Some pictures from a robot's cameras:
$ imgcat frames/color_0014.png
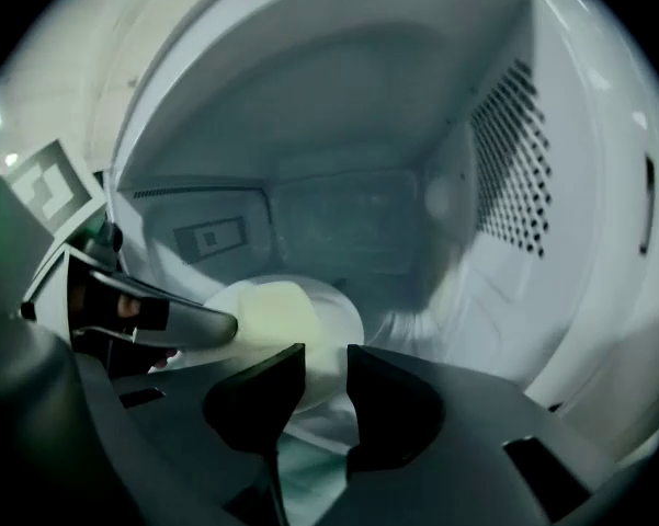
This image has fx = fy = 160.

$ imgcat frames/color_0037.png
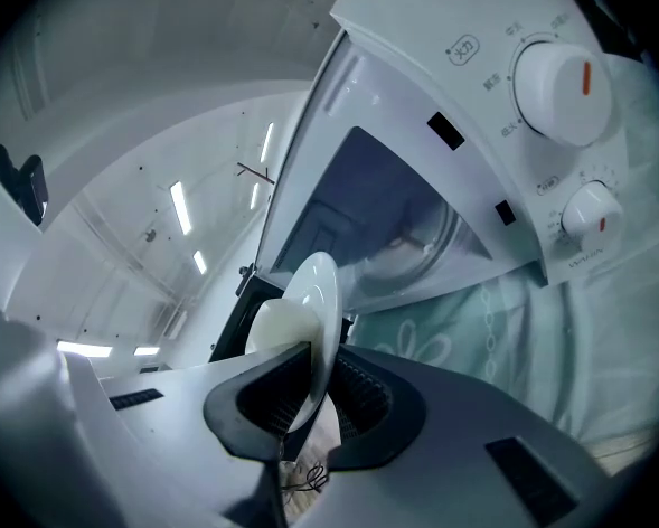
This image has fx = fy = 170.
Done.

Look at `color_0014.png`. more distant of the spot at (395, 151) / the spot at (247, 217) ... spot at (247, 217)
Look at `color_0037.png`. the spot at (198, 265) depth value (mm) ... 4132
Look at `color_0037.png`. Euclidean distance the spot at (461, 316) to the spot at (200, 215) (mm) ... 4760
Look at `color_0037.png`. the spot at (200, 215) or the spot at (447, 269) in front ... spot at (447, 269)
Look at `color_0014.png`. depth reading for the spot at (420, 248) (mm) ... 219
